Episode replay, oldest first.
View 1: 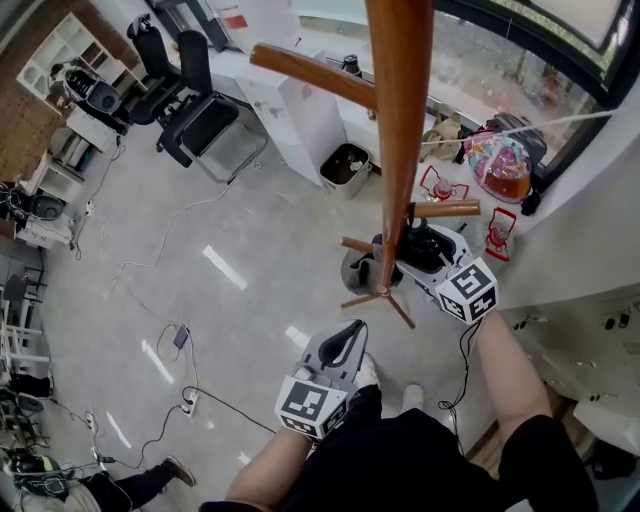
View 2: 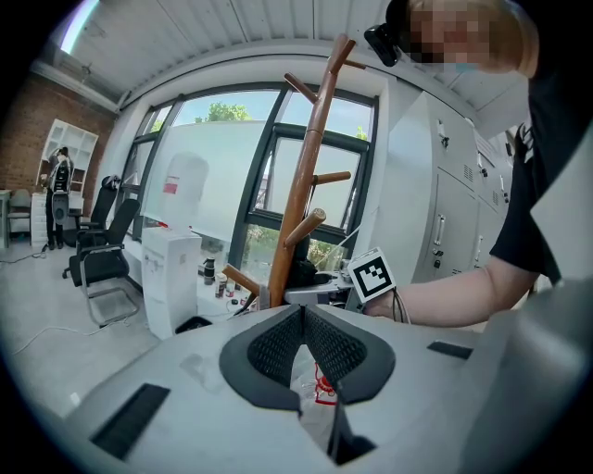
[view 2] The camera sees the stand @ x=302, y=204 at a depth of 9 inches.
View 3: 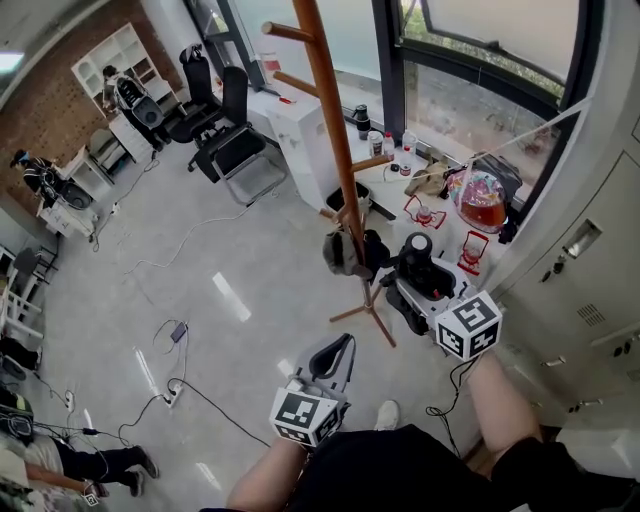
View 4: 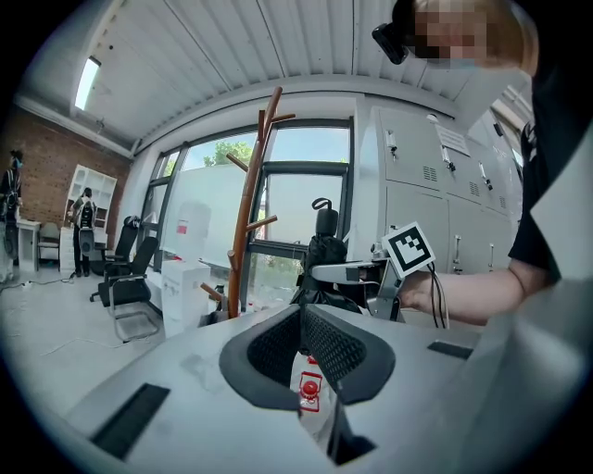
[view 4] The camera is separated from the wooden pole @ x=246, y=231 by 15 inches.
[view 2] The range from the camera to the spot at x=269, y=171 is 49 inches.
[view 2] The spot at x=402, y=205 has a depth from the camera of 21 inches.
